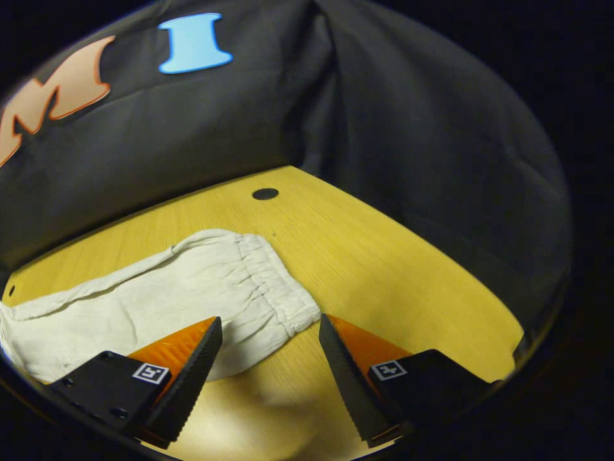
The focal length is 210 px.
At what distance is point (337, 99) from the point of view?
524 millimetres

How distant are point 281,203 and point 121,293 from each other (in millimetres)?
309

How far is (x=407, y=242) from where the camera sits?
0.910 ft

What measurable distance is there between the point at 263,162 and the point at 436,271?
0.471 metres

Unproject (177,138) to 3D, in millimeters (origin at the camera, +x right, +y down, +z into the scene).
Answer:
(-264, -229, 332)

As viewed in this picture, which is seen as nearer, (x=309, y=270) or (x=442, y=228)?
(x=309, y=270)

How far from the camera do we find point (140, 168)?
0.315 m

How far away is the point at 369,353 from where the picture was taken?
86 millimetres

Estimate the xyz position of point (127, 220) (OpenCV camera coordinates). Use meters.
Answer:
(-0.400, -0.030, 0.332)

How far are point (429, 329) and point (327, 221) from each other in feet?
0.755

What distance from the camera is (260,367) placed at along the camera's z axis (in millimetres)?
127

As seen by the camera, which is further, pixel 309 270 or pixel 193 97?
pixel 193 97

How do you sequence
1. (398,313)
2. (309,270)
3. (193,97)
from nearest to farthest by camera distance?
(398,313)
(309,270)
(193,97)

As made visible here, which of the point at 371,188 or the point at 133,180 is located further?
the point at 371,188

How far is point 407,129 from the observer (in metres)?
0.524

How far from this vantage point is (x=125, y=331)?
0.408 feet

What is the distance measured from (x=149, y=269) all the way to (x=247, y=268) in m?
0.137

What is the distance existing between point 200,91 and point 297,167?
0.363m

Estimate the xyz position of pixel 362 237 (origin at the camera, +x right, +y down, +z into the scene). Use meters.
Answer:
(0.081, 0.011, 0.290)

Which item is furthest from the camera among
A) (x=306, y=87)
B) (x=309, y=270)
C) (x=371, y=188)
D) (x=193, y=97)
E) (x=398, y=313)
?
(x=371, y=188)

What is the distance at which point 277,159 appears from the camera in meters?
0.521

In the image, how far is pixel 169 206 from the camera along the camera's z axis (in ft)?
1.247

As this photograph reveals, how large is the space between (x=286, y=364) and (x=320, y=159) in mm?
600
